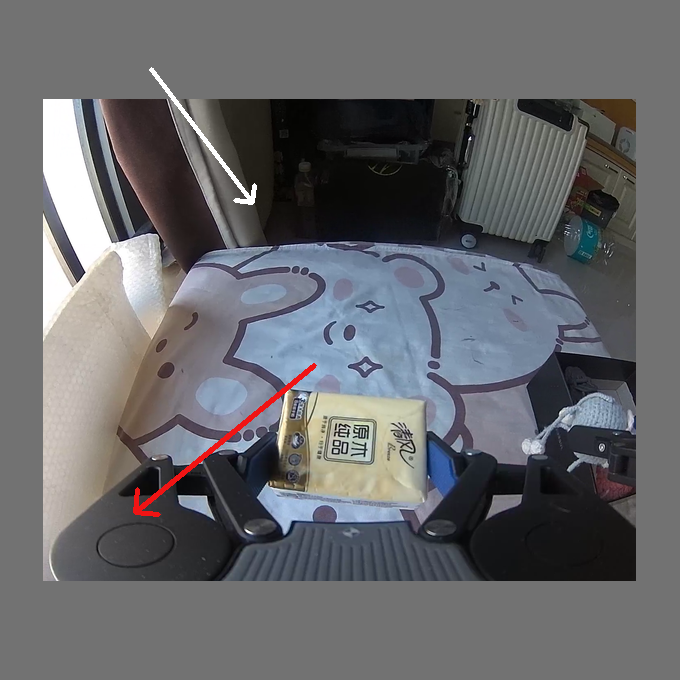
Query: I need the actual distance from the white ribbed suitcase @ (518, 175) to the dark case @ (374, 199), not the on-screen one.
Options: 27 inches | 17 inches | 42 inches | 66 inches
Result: 17 inches
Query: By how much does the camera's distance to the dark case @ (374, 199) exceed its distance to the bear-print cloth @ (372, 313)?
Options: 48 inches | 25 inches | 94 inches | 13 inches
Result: 13 inches
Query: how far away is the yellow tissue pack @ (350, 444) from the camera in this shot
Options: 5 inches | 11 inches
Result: 5 inches
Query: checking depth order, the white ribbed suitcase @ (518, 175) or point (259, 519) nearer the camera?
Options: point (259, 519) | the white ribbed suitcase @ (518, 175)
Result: point (259, 519)
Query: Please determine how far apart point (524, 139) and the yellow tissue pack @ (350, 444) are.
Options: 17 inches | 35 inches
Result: 35 inches
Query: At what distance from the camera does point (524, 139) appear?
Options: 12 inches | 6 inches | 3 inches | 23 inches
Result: 23 inches
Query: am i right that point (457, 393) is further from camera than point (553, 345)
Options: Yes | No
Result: No
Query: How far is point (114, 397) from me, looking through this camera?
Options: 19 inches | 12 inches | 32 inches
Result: 12 inches
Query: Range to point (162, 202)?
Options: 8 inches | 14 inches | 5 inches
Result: 14 inches
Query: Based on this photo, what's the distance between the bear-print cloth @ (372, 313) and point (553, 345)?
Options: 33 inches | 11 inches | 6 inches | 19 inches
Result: 11 inches
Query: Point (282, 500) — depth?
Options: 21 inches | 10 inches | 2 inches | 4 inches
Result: 10 inches
